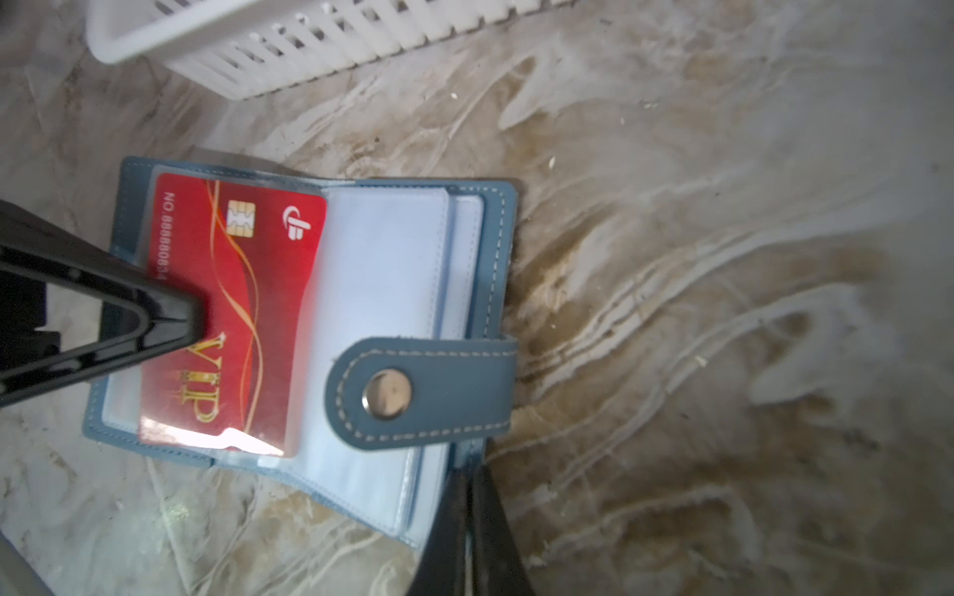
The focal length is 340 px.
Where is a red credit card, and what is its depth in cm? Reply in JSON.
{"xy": [233, 245], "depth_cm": 11.5}
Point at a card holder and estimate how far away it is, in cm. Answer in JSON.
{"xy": [415, 249], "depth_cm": 9.8}
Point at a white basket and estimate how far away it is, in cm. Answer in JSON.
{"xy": [246, 46], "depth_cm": 11.2}
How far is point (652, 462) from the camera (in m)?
0.083
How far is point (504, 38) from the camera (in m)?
0.104
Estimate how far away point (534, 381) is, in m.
0.094
